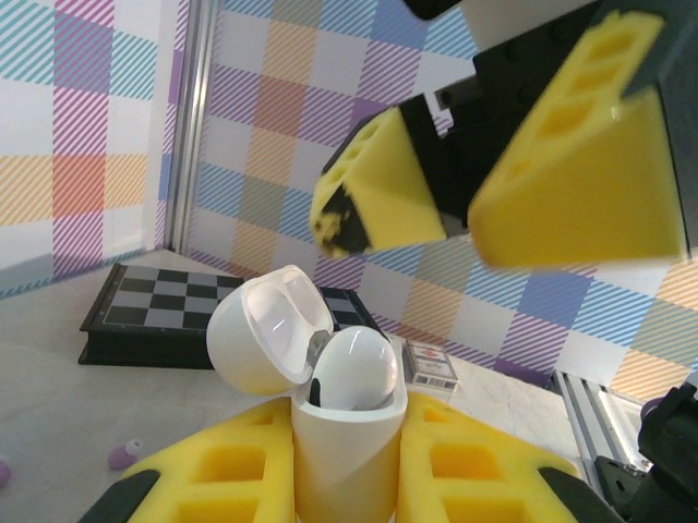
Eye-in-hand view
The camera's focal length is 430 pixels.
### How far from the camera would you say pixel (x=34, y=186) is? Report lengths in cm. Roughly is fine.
56

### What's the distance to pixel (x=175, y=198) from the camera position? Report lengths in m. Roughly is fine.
0.82

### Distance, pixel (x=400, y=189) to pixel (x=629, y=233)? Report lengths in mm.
94

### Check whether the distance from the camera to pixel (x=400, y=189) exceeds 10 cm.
yes

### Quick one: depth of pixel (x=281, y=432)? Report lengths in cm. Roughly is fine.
7

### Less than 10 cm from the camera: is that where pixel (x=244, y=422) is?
yes

